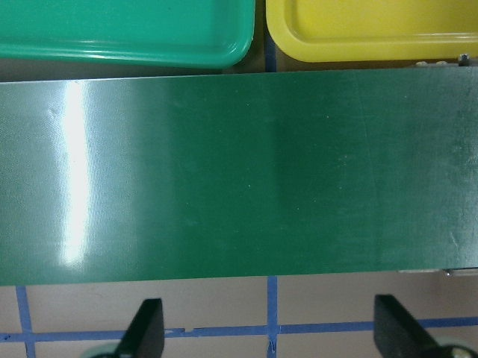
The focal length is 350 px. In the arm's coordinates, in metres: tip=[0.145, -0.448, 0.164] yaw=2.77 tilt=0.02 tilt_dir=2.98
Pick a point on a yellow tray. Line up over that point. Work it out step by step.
Yellow tray: pixel (312, 30)
Going straight down, the gripper lands at: (254, 241)
Error right in the picture ~ 0.055 m
Error up in the picture ~ 0.168 m
Picture right, in the arm's axes = (cos(yaw), sin(yaw)) = (cos(2.77), sin(2.77)) = (-0.932, 0.363)
Picture up, in the arm's axes = (-sin(yaw), cos(yaw)) = (-0.363, -0.932)
Move = error right * picture right + error up * picture up = 0.055 * (-0.932, 0.363) + 0.168 * (-0.363, -0.932) = (-0.112, -0.137) m
Goal = tip + move = (0.145, -0.448) + (-0.112, -0.137) = (0.033, -0.585) m
Distance to move = sqrt((-0.112)**2 + (-0.137)**2) = 0.177 m
Lined up already (within 0.02 m)? 0.177 >= 0.02, so no
